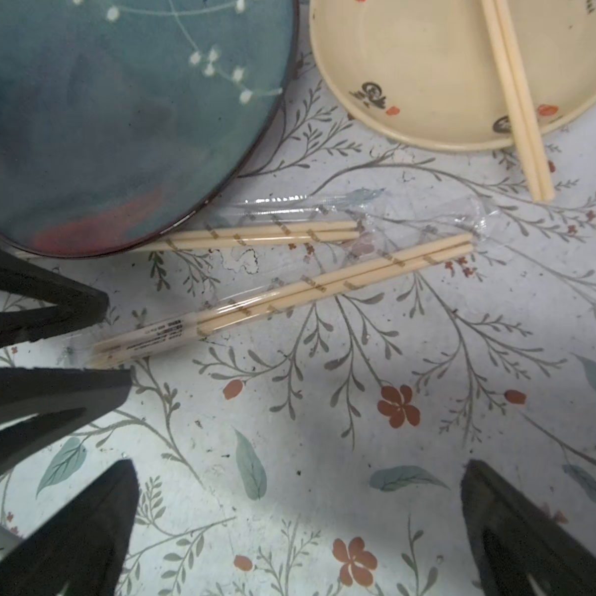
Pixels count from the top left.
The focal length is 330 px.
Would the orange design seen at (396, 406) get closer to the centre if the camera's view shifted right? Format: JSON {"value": "yes"}
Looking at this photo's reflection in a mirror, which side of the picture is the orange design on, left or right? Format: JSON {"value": "left"}
